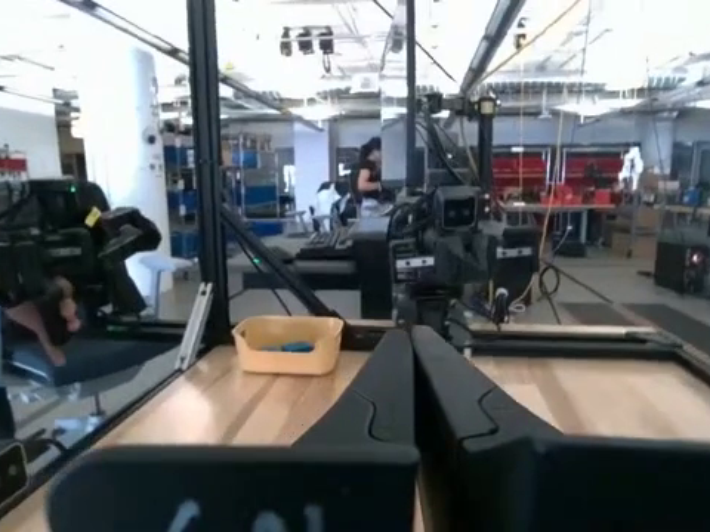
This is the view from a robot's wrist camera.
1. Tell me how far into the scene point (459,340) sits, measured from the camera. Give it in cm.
I'd estimate 76.7 cm.
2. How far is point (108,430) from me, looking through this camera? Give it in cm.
It's roughly 53.5 cm from the lens.
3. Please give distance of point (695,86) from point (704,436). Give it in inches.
My estimate is 210.5 in.
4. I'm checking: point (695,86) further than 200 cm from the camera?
yes
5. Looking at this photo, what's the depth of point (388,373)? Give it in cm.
Roughly 8.1 cm from the viewpoint.
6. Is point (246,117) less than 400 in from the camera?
yes
